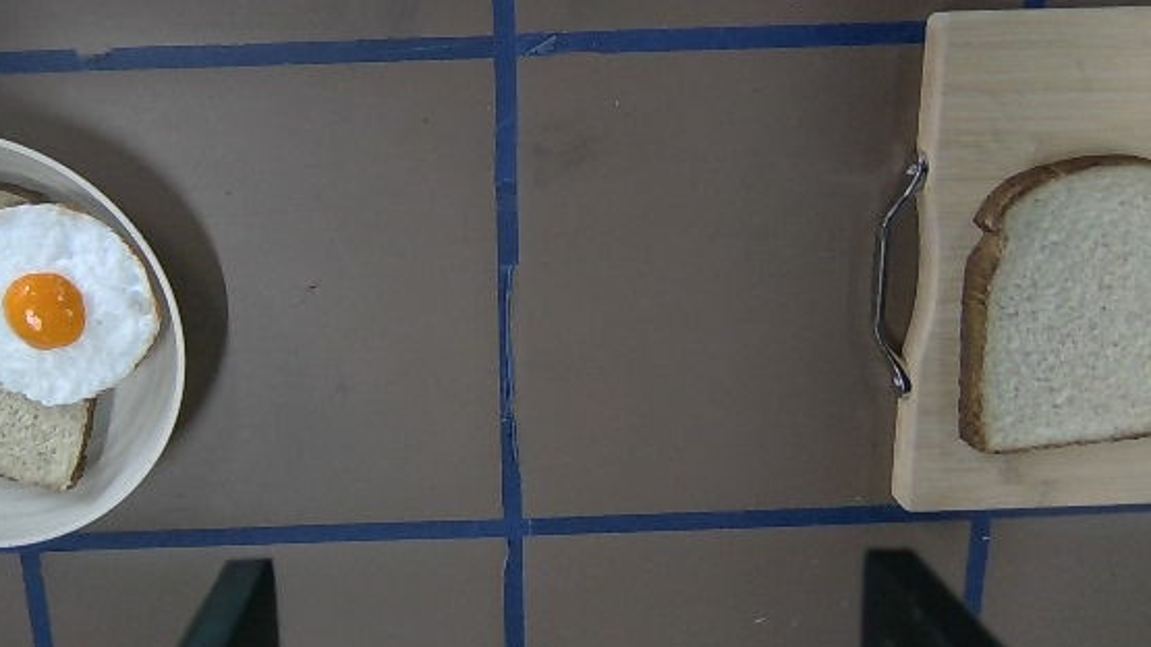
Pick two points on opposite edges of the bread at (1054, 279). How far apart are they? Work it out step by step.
Real size: about 13.3 cm
Edges: (1054, 164), (1054, 444)
Size in the image = 444 - 164 = 280 px
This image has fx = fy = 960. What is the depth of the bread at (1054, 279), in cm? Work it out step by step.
Distance from the camera = focal length * real size / size in the image = 960 * 13.3 / 280 = 45.6 cm
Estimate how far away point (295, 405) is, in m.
0.47
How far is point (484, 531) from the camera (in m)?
0.48
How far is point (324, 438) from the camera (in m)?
0.47
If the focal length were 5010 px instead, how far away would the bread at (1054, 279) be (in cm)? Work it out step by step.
Distance from the camera = focal length * real size / size in the image = 5010 * 13.3 / 280 = 238.0 cm
